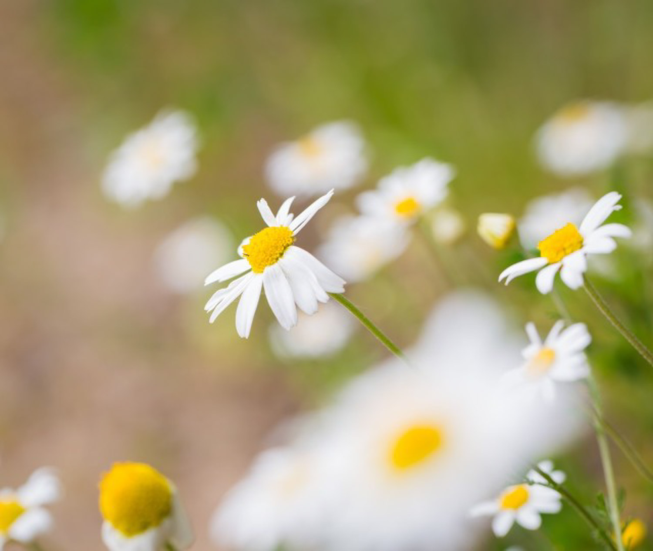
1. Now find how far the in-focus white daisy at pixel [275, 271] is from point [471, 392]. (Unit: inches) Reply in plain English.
The actual distance between point [471, 392] and the in-focus white daisy at pixel [275, 271] is close to 1.3 inches.
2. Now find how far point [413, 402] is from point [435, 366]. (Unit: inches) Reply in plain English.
The actual distance between point [435, 366] and point [413, 402] is close to 0.2 inches.
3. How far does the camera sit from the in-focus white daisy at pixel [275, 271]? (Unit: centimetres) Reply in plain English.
Along the camera's viewing axis, the in-focus white daisy at pixel [275, 271] is 16.7 centimetres out.
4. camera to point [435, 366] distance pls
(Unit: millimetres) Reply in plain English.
The z-distance from the camera to point [435, 366] is 149 millimetres.
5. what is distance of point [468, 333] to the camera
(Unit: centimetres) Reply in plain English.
Point [468, 333] lies at roughly 14.7 centimetres from the camera.
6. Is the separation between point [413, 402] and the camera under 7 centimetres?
no
